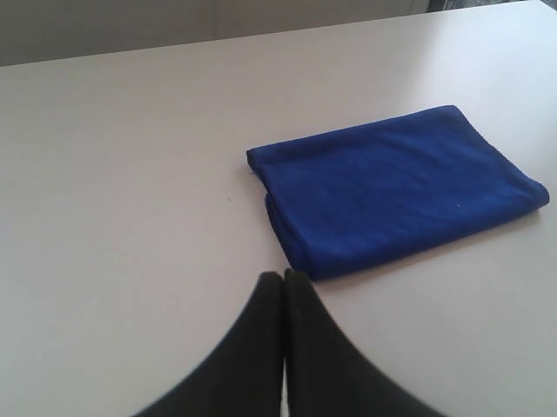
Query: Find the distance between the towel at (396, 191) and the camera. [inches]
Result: approximately 18.7 inches
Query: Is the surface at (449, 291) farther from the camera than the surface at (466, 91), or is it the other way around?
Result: the surface at (466, 91)
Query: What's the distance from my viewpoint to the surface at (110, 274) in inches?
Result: approximately 15.9 inches
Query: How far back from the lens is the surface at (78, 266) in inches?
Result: approximately 16.1 inches
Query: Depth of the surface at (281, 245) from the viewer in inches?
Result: approximately 17.1 inches
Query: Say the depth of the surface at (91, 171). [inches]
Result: approximately 19.5 inches
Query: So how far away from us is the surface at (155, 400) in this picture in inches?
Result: approximately 13.0 inches
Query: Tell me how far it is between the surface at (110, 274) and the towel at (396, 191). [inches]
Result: approximately 12.1 inches
